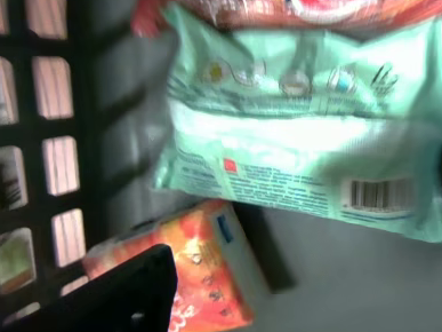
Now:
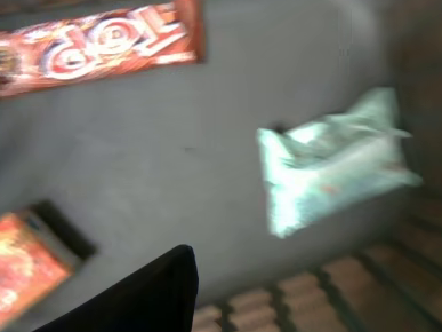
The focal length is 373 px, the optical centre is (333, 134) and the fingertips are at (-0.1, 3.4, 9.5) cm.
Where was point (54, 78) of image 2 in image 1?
[297, 13]
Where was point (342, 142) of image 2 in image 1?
out of view
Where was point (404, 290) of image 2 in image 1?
out of view
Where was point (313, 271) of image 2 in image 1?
out of view
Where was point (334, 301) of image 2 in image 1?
out of view
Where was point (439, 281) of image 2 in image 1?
out of view
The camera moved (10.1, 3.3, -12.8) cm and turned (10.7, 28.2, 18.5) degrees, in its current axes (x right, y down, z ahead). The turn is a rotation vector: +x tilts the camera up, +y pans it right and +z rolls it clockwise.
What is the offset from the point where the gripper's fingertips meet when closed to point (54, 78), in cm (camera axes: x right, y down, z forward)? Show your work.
Same point in image 1: (297, 13)
Lens distortion: small
Corrected for the turn = (297, 13) rotated by (-10.7, -28.2, -18.5) degrees = (59, 123)
Shift in y = 123 − 78 = 45 px
Pixels from centre = 123 − 134 = -11 px
Depth = (focal length × move down − pixels from centre × move ahead) / shift = (373 × 3.3 − (-11) × (-12.8)) / 45 = (1230.9 − 140.8) / 45 = 1090.1 / 45 = 24.2 cm
Right of the camera ≈ -18.4 cm
Down from the camera ≈ -3.7 cm
From the fingertips = (right, down, depth) − fingertips = (-18.4, -3.7, 24.2) − (-0.1, 3.4, 9.5) = (-18.3, -7.1, 14.7) cm
Would the fingertips close on that exact spot? no
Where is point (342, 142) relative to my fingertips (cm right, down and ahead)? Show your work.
Same point in image 1: out of view, so can't triangulate
Depth by eye ≈ 30.3 cm
Right of the camera = (x − centre x) × depth / focal length = (342 − 333) × 30.3 / 373 = 0.7 cm
Down from the camera = (y − centre y) × depth / focal length = (142 − 134) × 30.3 / 373 = 0.6 cm
From the fingertips = (right, down, depth) − fingertips = (0.7, 0.6, 30.3) − (-0.1, 3.4, 9.5) = (0.8, -2.8, 20.8) cm
Would the fingertips close on that exact spot? no
